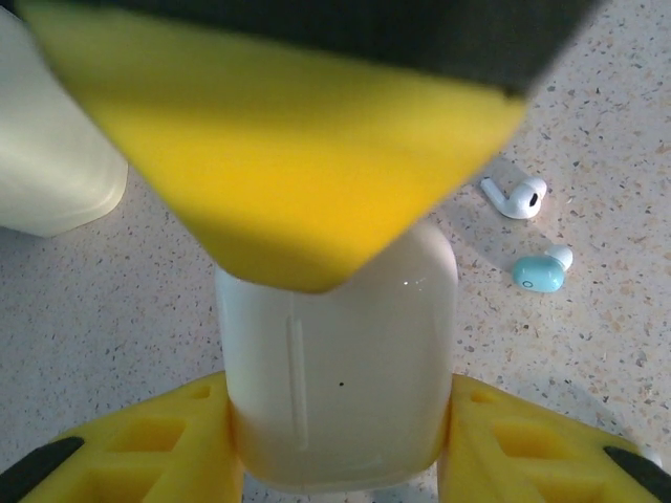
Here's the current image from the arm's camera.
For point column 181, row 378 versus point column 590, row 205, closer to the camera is point column 590, row 205.
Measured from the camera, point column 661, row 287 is 0.169 metres away.
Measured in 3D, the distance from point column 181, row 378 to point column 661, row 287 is 0.261 metres.
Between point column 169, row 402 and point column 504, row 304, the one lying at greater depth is point column 504, row 304.
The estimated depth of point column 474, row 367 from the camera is 0.191 metres.
